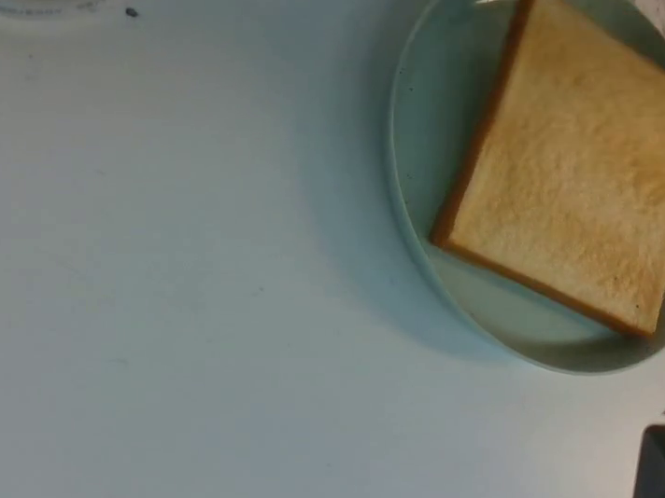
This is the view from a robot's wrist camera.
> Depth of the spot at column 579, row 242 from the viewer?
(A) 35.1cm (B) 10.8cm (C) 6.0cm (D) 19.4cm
A
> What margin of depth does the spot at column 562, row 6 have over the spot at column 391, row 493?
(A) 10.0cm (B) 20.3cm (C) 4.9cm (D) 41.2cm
C
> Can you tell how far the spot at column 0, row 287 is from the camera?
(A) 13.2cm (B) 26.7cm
B
